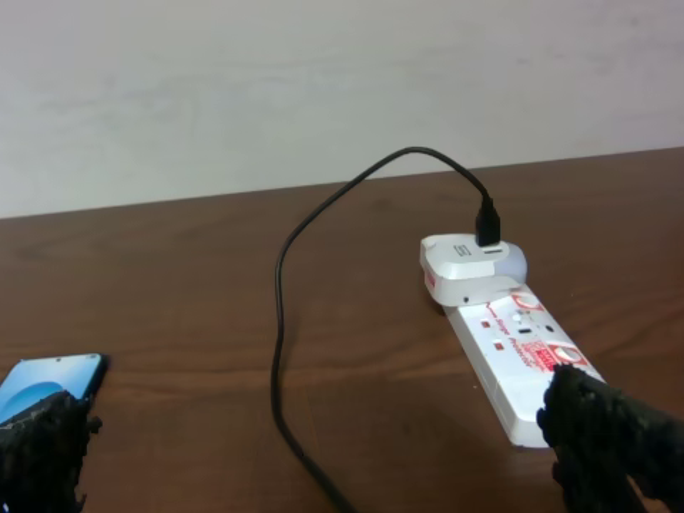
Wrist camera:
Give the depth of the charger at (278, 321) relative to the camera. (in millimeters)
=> 356 mm.
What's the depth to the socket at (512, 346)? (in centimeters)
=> 30.9 cm.
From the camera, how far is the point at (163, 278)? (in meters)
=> 0.440 m.
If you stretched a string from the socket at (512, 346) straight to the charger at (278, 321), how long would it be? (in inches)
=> 6.5 in.
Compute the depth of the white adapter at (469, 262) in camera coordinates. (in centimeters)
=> 33.5 cm.
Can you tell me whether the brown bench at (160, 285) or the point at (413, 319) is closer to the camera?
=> The point at (413, 319).
